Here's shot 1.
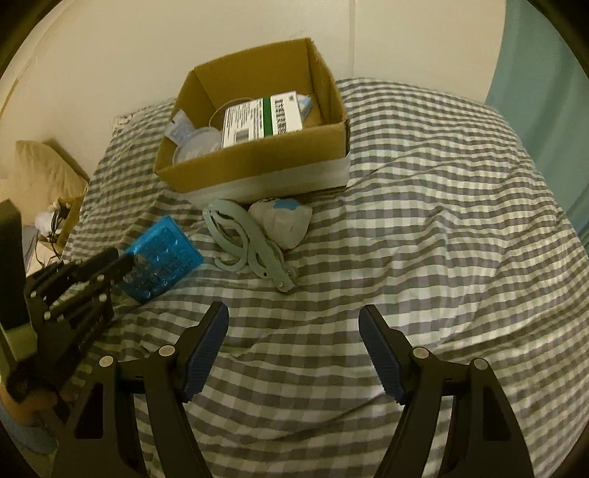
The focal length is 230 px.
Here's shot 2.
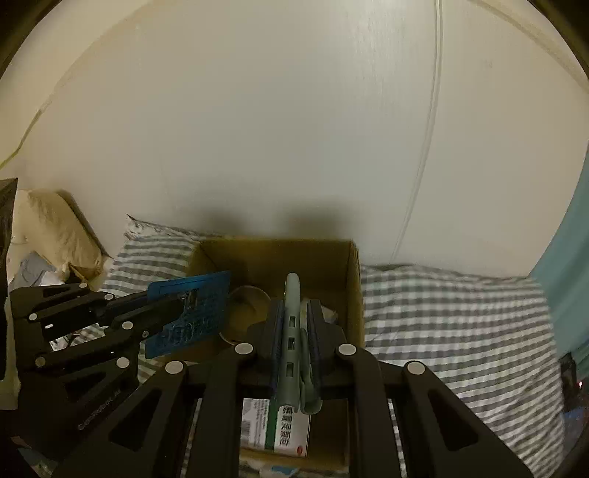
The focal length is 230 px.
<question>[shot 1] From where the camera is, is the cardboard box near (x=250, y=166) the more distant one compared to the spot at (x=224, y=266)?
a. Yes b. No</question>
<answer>b. No</answer>
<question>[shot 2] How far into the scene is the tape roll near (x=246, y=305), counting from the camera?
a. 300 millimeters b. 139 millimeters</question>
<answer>a. 300 millimeters</answer>
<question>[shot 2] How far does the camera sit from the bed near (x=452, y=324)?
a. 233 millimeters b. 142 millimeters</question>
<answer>a. 233 millimeters</answer>
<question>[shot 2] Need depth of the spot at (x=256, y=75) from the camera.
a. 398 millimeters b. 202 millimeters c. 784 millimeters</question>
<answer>b. 202 millimeters</answer>
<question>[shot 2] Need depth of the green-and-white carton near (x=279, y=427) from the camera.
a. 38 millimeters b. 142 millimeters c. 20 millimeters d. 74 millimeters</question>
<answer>b. 142 millimeters</answer>
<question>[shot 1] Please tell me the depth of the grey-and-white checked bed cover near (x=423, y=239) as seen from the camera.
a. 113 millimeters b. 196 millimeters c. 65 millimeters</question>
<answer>b. 196 millimeters</answer>
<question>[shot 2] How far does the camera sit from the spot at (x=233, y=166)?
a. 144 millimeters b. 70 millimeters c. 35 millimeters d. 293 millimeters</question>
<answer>d. 293 millimeters</answer>
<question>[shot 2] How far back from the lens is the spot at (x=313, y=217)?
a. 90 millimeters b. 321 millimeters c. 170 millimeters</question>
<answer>b. 321 millimeters</answer>
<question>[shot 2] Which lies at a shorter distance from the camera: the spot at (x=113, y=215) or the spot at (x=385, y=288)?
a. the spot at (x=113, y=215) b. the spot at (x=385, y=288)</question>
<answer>b. the spot at (x=385, y=288)</answer>
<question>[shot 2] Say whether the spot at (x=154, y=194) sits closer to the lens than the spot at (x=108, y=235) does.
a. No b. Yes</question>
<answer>b. Yes</answer>
